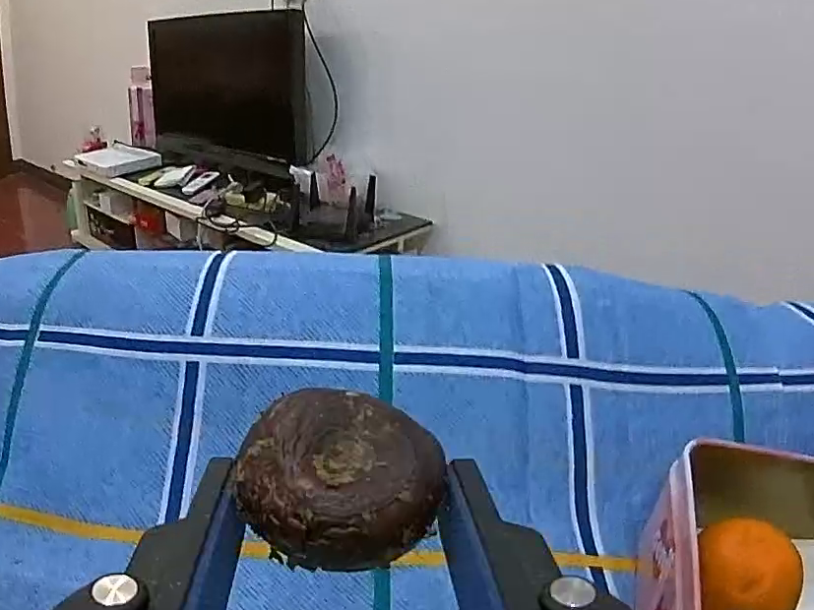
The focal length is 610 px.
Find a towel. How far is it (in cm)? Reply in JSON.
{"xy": [527, 389], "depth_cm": 23.3}
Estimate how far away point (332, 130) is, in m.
1.693
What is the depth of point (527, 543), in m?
0.085
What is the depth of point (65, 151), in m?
3.183
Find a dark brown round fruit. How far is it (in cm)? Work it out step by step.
Pixel: (338, 478)
Endpoints: (233, 472), (444, 489)
Size in the image = √((444 - 233)² + (489 - 472)²) = 212 px
Real size ≈ 3.9 cm
Depth = focal length · real size / size in the image = 610 · 3.9 / 212 = 11.2 cm
